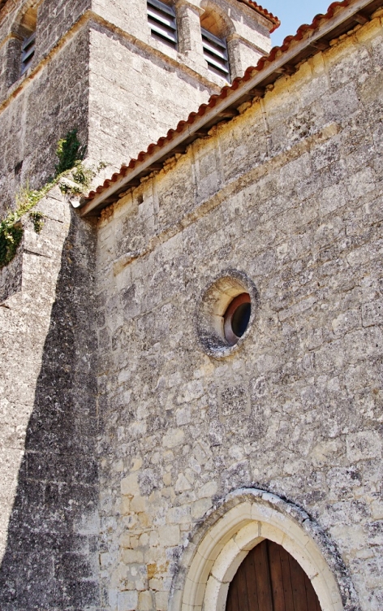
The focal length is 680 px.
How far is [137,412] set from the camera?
6.13m

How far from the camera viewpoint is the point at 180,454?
18.2 ft

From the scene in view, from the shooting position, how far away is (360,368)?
442 cm

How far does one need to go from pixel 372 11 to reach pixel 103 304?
368 centimetres

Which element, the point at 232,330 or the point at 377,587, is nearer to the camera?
the point at 377,587

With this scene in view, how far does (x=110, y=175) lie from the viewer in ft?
25.8

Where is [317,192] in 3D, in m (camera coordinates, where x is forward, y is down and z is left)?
(5.06, -0.84, -0.94)

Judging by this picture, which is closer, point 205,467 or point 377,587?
point 377,587

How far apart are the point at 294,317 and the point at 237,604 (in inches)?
87.7

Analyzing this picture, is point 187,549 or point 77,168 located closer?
point 187,549

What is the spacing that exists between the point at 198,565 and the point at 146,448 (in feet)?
3.71

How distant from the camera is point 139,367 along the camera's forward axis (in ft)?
20.6

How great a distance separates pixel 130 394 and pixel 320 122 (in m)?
2.92

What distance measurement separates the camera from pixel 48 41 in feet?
31.5

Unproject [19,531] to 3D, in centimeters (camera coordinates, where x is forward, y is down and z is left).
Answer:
(562, 188, 143)

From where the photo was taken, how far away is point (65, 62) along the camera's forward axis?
900 cm

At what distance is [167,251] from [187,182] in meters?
0.67

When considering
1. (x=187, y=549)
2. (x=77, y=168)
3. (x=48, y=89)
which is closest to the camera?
(x=187, y=549)

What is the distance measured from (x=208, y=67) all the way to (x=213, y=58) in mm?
328

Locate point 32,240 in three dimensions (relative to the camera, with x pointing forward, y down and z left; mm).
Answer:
(6688, -651, 1581)

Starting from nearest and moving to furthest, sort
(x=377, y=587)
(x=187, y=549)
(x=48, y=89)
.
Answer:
(x=377, y=587)
(x=187, y=549)
(x=48, y=89)

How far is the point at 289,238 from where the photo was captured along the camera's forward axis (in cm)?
515

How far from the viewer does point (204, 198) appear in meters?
6.04
